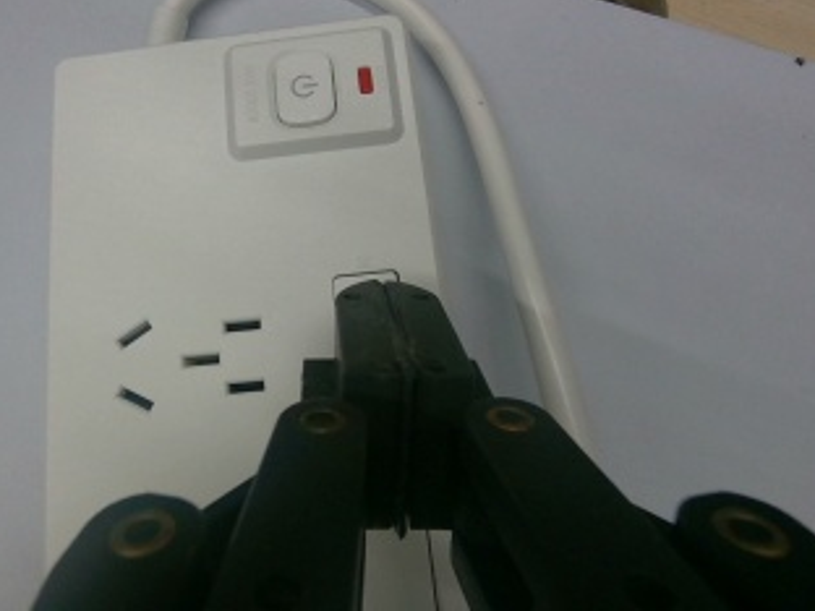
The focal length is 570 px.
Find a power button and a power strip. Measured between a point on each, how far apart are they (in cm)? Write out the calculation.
Power button: pixel (301, 69), depth ≈ 12.9 cm
Power strip: pixel (241, 194), depth ≈ 12.7 cm
Offset in the image plane ≈ 3.2 cm
Depth offset = 12.9 - 12.7 = 0.2 cm
Distance = √(offset in the image plane² + depth offset²) = √(3.2² + 0.2²) = 3.2 cm
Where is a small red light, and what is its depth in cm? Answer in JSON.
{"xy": [364, 69], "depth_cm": 12.8}
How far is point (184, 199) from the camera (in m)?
0.13
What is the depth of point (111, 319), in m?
0.12
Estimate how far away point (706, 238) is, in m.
0.14
